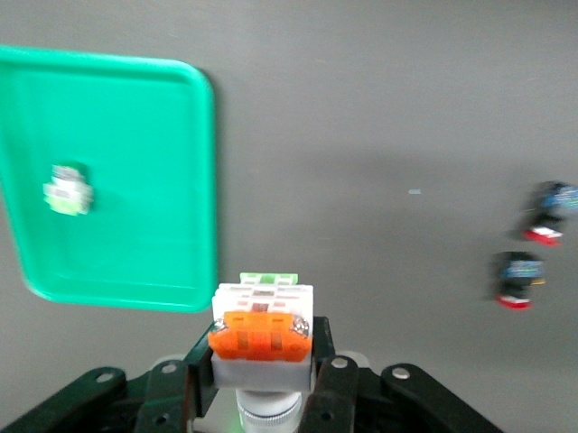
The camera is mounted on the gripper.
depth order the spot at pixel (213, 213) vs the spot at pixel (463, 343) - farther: the spot at pixel (463, 343)
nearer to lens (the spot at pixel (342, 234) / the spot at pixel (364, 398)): the spot at pixel (364, 398)
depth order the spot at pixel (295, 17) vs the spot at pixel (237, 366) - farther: the spot at pixel (295, 17)
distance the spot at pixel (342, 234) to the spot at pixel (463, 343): 10.7 inches
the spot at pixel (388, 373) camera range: 4.3 inches
